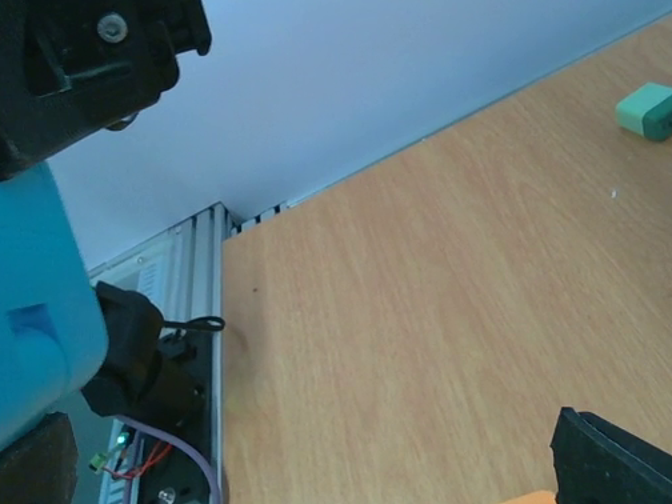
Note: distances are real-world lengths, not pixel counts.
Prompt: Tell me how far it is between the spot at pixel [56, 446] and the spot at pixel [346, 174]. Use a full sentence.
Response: The distance of the spot at pixel [56, 446] from the spot at pixel [346, 174] is about 650 millimeters.

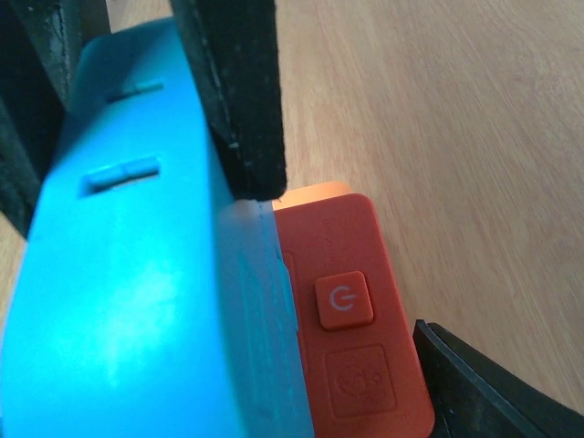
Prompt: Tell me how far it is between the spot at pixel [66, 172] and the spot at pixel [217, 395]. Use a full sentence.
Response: The distance of the spot at pixel [66, 172] from the spot at pixel [217, 395] is about 25 millimeters.

